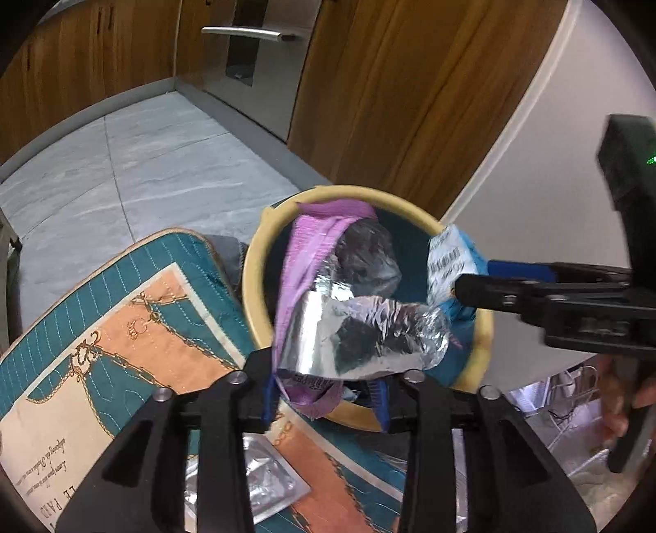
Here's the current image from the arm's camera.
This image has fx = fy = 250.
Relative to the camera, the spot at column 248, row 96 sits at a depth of 60.1 cm.
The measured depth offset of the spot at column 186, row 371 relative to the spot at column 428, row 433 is 11.2 cm.
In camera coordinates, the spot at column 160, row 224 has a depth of 50.1 cm.
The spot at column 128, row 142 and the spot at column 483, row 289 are 110.4 cm apart.
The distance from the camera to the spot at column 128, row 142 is 64.8 cm.
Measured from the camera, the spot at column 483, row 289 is 11.3 cm away.
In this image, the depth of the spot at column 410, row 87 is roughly 31.3 cm.
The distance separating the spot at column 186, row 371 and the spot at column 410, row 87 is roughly 47.2 cm.
